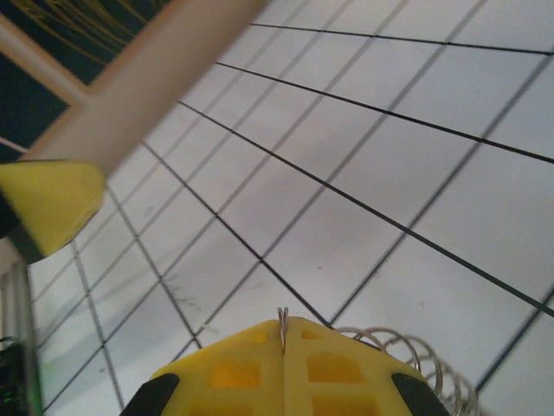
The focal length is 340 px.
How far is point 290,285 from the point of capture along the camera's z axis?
0.31 metres

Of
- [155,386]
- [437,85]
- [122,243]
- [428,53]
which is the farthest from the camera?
[122,243]

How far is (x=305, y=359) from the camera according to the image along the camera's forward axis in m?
0.07

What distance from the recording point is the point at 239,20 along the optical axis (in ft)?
2.21

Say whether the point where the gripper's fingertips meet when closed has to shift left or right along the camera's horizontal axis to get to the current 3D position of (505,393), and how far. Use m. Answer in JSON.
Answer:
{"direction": "right", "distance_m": 0.131}

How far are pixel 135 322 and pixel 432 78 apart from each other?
41.7 cm

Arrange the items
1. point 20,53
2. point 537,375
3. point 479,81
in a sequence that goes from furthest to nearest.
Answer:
point 20,53 > point 479,81 > point 537,375

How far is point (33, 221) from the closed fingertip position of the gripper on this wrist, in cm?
16.8

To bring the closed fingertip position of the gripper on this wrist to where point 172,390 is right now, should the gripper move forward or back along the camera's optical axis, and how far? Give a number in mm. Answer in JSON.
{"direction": "back", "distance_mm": 34}

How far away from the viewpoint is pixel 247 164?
0.43 meters

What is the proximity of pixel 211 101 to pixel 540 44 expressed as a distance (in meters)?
0.43

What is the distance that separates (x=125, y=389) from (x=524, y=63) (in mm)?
489

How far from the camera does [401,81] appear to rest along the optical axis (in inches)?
14.46

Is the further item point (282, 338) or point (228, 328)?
point (228, 328)

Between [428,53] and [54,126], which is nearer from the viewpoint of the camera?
[428,53]

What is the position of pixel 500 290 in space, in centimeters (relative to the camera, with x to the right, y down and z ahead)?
(14.8, 5.2, 22.4)

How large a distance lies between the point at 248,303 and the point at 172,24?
54.2 cm

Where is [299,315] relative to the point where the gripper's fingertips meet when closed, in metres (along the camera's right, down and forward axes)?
(0.018, 0.053, 0.196)

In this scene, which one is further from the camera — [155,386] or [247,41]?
[247,41]

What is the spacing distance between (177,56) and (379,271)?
567mm

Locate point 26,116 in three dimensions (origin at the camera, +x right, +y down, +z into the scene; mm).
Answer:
(-408, -155, 552)

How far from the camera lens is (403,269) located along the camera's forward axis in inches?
10.41

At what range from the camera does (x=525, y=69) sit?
29.8 cm

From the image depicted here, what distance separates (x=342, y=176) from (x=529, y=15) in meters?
0.23

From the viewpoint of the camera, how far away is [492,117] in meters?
0.29

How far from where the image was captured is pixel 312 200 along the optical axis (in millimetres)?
347

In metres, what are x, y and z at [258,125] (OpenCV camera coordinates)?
(-0.025, -0.117, 0.463)
